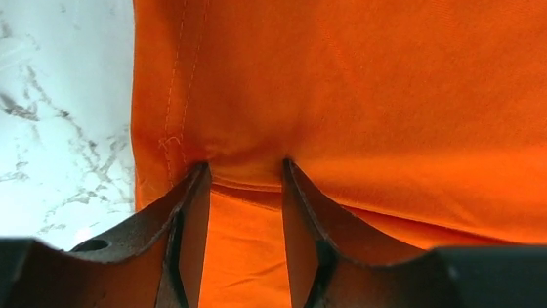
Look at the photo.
Give the along-axis distance from the fingertip plane to the orange cloth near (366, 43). Give it in mm. Roughly is fine.
16 mm

What's the horizontal offset of the orange cloth from the tool tip in this view in mm? Roughly is fine.
right: 39 mm

